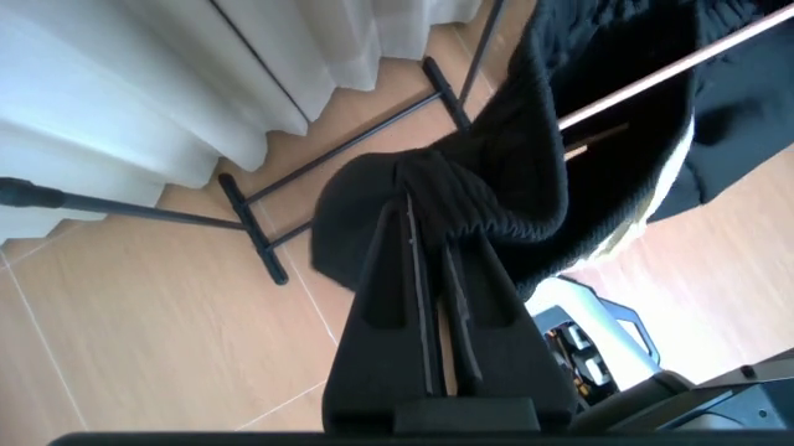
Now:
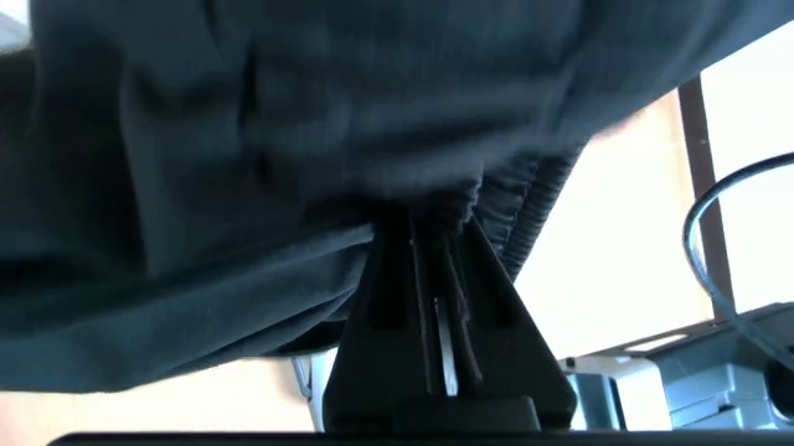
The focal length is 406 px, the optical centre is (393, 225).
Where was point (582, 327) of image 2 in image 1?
[743, 337]
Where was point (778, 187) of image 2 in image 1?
out of view
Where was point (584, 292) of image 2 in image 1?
[732, 296]
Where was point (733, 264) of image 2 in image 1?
out of view
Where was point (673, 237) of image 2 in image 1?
out of view
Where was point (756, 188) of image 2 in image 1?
out of view
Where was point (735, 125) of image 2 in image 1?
out of view
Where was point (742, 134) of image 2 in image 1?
out of view
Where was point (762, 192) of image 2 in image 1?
out of view
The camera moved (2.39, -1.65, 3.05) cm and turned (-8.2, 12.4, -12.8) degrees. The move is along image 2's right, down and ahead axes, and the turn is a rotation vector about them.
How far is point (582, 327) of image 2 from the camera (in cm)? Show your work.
Same point in image 1: (743, 337)
Lens distortion: small
Without the rotation = (743, 337) rotated by (8.2, -12.4, 12.8) degrees = (583, 319)
Disparity in y = 319 − 327 = -8 px, too small to triangulate
Depth ≈ 144.0 cm
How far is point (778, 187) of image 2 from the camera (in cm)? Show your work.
Same point in image 1: out of view, so can't triangulate
Depth ≈ 124.3 cm
